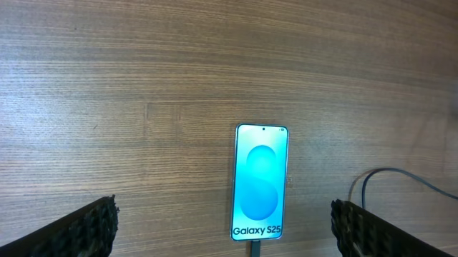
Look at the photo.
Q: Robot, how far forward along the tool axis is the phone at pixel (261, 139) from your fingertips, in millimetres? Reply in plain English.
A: The approach depth from the fingertips to the phone at pixel (261, 139) is about 187 millimetres.
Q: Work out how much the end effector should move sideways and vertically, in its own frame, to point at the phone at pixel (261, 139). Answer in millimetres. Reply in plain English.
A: The in-plane displacement from the gripper axis to the phone at pixel (261, 139) amounts to 41 millimetres to the right and 68 millimetres down.
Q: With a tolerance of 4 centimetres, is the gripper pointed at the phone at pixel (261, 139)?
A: no
